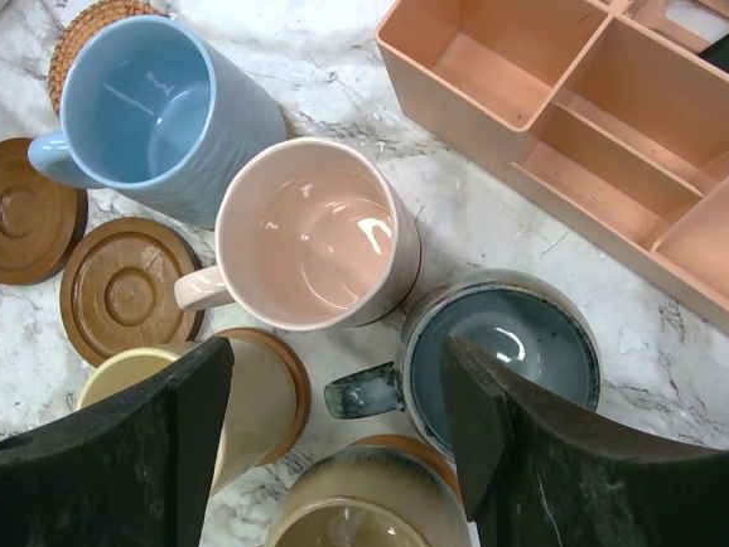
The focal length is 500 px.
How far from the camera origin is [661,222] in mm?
259

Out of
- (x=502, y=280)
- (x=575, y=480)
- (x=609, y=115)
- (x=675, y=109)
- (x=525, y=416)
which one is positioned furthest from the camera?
(x=609, y=115)

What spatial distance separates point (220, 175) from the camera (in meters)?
0.263

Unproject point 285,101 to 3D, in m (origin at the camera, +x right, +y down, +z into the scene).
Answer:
(-0.053, -0.115, 0.333)

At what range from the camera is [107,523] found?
7.1cm

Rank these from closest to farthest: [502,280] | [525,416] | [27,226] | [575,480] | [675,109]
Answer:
[575,480], [525,416], [502,280], [675,109], [27,226]

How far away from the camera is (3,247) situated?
36.2 centimetres

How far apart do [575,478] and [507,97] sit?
10.96 inches

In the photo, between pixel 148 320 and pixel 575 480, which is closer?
pixel 575 480

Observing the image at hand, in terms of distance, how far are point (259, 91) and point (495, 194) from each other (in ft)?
0.507

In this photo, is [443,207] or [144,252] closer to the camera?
[443,207]

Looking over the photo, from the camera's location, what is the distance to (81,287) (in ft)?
1.131

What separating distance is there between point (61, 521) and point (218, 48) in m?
0.347

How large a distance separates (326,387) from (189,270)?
5.58 inches

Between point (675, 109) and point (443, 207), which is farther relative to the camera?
point (443, 207)

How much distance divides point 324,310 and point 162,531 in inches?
8.23

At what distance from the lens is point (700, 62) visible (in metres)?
0.201

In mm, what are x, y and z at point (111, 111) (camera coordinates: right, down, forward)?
(-147, -94, 287)

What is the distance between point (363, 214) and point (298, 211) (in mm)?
43

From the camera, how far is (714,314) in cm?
25.4

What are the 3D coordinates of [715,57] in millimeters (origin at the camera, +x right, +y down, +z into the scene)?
(185, -114, 264)

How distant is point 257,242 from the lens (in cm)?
25.9

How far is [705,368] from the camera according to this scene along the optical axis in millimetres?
271
